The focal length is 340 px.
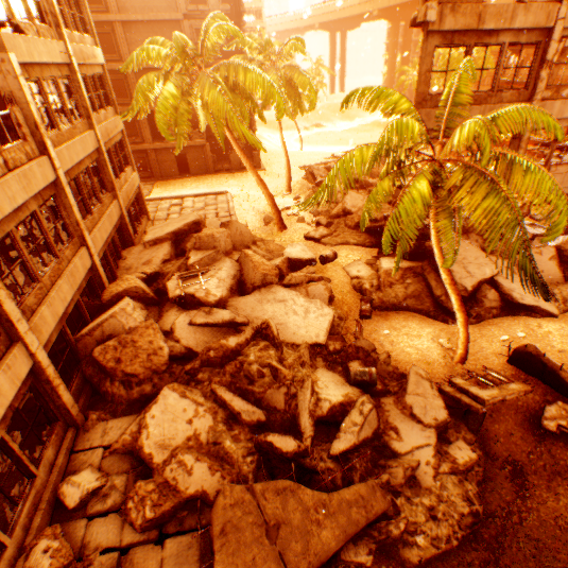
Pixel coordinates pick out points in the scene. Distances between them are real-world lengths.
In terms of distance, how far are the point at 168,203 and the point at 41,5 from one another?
14210 mm

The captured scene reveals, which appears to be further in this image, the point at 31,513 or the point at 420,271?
the point at 420,271

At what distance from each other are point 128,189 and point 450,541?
19514 millimetres

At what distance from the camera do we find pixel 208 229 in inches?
600

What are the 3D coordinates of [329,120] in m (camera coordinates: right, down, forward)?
(9.72, -34.19, 70.60)

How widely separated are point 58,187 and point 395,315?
42.6 ft

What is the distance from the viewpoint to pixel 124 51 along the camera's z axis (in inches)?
1102

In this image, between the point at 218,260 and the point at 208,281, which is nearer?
the point at 208,281

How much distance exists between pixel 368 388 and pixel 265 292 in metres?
5.55

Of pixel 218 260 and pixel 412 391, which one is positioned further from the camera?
pixel 218 260

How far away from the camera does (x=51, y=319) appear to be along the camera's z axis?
9.39 m

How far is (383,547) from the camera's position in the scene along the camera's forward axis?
24.3ft

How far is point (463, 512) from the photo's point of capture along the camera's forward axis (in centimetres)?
801

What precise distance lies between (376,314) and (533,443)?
6.91 m

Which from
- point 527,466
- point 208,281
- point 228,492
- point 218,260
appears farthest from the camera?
point 218,260

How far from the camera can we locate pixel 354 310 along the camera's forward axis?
578 inches

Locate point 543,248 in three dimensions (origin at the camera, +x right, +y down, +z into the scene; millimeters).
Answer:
(11525, -1560, 14451)

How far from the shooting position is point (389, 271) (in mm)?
14673

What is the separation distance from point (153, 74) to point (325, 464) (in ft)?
64.1

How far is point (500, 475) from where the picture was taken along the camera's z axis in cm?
874

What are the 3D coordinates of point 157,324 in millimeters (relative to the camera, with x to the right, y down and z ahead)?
(-4066, 1307, 11281)

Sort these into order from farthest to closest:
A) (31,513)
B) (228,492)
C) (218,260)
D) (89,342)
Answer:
(218,260) → (89,342) → (31,513) → (228,492)

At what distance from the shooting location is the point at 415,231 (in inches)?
342
